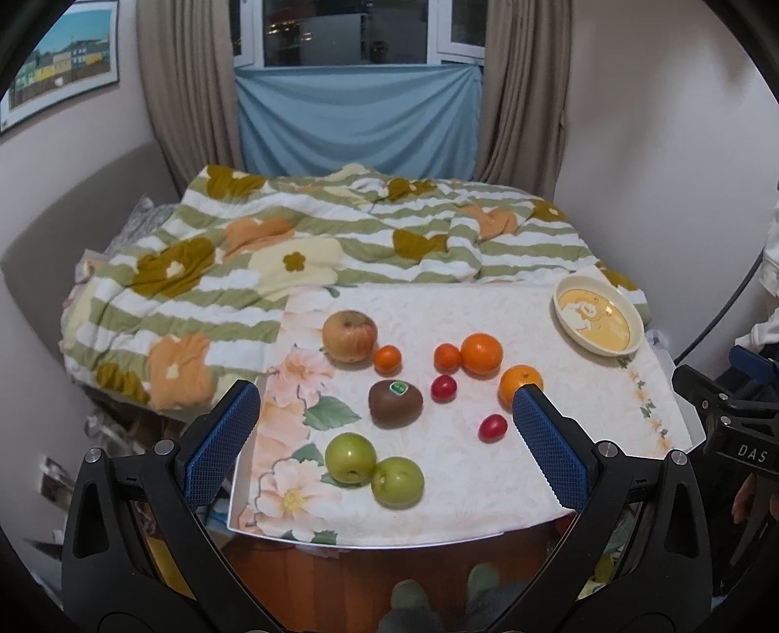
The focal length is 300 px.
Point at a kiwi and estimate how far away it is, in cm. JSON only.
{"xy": [396, 403], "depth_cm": 31.7}
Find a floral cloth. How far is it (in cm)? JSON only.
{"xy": [486, 496], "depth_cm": 26.2}
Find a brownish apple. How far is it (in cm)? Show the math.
Pixel: (350, 335)
Endpoints: (321, 336), (377, 338)
Apparent size = √((377 - 321)² + (338 - 336)²) = 56 px
Real size ≈ 7.0 cm
Distance = focal length · real size / apparent size = 300 · 7.0 / 56 = 37.5 cm
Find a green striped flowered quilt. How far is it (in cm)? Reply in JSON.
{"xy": [311, 243], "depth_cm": 86.7}
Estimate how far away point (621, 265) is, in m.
0.93
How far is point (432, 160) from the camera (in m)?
1.54
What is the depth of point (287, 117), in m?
1.31
